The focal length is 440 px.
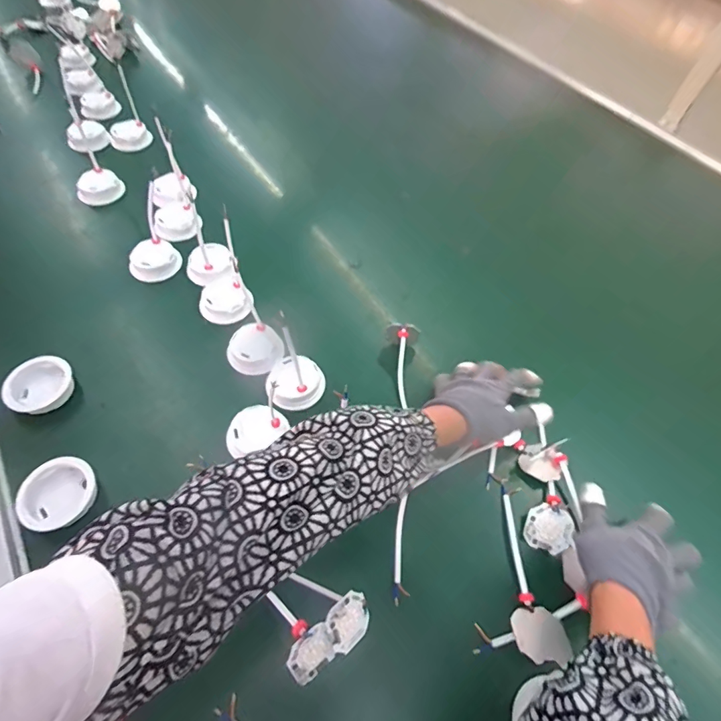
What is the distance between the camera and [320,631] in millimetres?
385

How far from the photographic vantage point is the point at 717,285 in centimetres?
57.9

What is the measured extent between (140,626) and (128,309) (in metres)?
0.513

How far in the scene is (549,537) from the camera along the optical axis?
0.467 metres

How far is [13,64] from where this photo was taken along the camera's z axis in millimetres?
948

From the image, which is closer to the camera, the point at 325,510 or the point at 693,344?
the point at 325,510

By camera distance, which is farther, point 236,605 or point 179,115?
point 179,115

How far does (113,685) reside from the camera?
8.43 inches

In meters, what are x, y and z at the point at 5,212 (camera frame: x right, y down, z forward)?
(-0.669, -0.279, 0.829)

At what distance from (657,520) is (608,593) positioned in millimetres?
136

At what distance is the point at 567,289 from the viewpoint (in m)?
0.749

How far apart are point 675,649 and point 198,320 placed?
26.07 inches

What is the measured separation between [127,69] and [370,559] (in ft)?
3.624

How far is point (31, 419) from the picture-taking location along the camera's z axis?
49.9 cm

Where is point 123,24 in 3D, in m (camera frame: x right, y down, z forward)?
(-0.564, -0.801, 1.047)

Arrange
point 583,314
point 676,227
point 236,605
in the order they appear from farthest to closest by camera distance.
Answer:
point 583,314 > point 676,227 > point 236,605

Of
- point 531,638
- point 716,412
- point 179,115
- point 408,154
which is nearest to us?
point 531,638

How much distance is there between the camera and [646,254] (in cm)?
65.6

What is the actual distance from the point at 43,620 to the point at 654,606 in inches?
16.78

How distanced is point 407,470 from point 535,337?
0.521 m

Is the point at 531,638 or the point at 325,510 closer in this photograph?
the point at 325,510

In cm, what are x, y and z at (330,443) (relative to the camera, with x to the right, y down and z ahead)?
(-2.3, 6.4, 34.0)

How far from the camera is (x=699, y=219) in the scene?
0.602 m
